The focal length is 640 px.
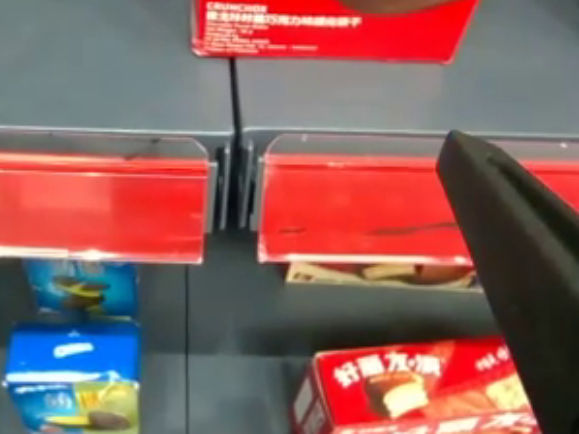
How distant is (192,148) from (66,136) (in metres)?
0.044

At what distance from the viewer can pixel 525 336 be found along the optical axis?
106 mm

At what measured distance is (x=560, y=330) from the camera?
9.7 cm

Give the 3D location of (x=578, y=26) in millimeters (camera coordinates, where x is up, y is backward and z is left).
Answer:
(78, -279, -115)

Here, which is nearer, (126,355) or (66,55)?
(66,55)

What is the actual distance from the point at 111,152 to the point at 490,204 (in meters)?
0.134

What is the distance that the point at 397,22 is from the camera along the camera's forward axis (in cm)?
23.5

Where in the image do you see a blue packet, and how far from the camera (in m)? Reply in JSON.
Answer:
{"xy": [74, 372], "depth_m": 0.436}

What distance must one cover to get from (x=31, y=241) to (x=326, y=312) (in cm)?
44.9

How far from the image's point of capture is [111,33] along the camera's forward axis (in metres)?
0.240

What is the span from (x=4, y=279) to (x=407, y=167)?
1.595 ft

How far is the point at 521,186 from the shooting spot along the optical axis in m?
0.114

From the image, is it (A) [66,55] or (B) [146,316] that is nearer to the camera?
(A) [66,55]

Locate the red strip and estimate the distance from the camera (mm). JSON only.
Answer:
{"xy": [64, 198], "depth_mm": 210}

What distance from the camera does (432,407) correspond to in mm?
497

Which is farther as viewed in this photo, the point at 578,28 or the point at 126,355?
the point at 126,355

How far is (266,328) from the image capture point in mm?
622

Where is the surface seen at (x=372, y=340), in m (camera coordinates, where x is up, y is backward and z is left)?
(-0.115, -0.635, -0.074)

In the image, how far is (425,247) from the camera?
0.796 feet
